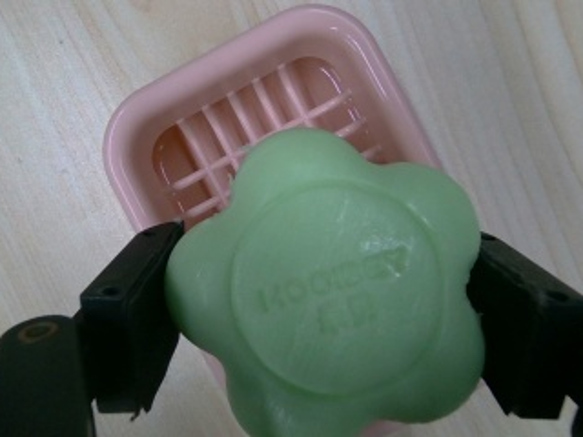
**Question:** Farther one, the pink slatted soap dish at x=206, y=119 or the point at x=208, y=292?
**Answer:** the pink slatted soap dish at x=206, y=119

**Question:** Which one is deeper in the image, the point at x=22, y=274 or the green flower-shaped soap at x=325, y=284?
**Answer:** the point at x=22, y=274

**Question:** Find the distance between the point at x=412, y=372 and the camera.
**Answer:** 7.0 centimetres

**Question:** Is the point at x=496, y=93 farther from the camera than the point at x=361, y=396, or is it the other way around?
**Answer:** the point at x=496, y=93

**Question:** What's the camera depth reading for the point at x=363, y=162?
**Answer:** 7.5 centimetres

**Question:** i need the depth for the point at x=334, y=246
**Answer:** 6.7 centimetres

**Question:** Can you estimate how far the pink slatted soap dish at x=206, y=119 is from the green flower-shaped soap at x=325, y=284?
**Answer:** 7.2 centimetres

